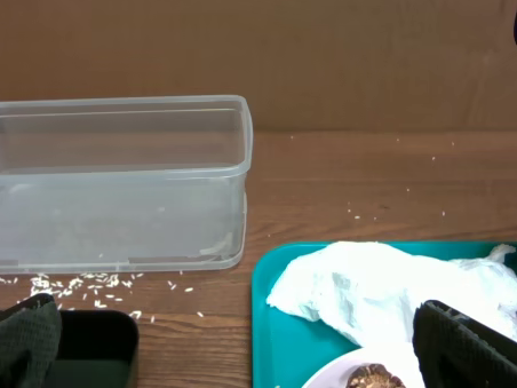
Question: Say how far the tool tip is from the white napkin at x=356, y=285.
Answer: The gap is 0.193 metres.

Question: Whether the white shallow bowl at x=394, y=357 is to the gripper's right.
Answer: Yes

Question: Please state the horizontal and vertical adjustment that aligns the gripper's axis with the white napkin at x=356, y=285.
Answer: In the gripper's own frame, pointing the fingers straight at the white napkin at x=356, y=285 calls for a shift of 0.083 metres to the right and 0.109 metres down.

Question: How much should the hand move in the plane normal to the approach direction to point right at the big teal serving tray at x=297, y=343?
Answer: The alignment correction needed for the big teal serving tray at x=297, y=343 in the gripper frame is 0.043 metres to the right and 0.151 metres down.

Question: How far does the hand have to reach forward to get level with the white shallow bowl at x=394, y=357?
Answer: 0.094 metres more.

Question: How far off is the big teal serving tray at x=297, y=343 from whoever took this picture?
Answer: Roughly 0.269 metres from the viewpoint.

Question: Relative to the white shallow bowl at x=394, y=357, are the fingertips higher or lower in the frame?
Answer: The fingertips are higher in the frame.

